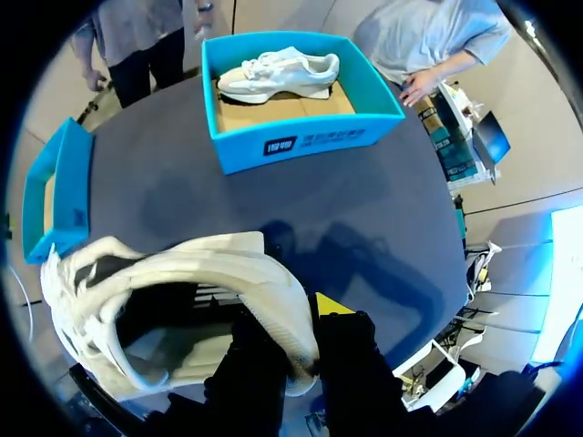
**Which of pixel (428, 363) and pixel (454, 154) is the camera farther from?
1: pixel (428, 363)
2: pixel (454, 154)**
1: pixel (428, 363)

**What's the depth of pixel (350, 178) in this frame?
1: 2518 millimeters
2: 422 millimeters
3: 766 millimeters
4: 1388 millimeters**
2: 422 millimeters

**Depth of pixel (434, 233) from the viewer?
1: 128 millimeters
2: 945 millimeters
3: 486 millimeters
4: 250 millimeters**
3: 486 millimeters

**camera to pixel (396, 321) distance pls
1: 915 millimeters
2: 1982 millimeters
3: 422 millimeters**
3: 422 millimeters

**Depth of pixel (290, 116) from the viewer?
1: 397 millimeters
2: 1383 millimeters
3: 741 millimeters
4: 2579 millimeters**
1: 397 millimeters

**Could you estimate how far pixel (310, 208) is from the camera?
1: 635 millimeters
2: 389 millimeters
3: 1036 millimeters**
2: 389 millimeters

